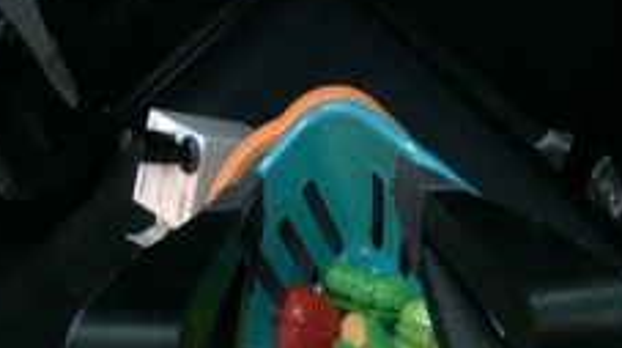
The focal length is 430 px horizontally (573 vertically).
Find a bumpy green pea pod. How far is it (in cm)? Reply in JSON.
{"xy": [349, 286], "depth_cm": 37.9}
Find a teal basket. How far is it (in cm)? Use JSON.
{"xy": [327, 184], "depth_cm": 37.2}
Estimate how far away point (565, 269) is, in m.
0.078
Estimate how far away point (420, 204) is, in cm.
12.1
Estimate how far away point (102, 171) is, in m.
0.566
